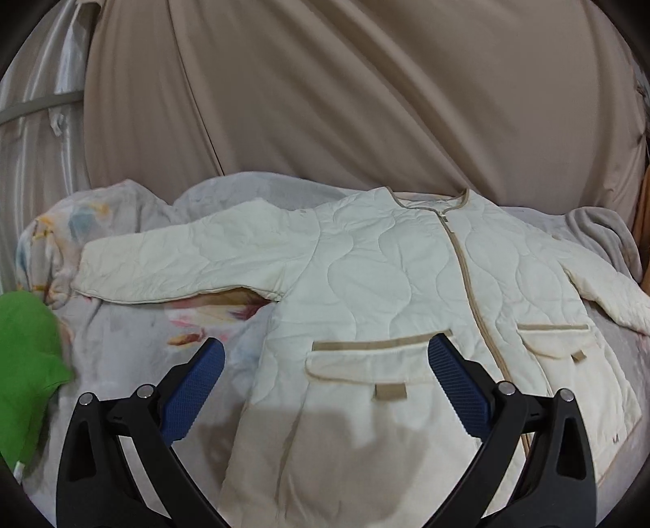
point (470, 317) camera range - 0.28 m.
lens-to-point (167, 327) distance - 0.29 m.
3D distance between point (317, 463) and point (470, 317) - 0.25 m.
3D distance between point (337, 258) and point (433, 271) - 0.14 m.
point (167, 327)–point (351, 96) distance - 0.49 m.
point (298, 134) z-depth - 0.47 m.
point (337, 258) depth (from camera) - 0.37 m.
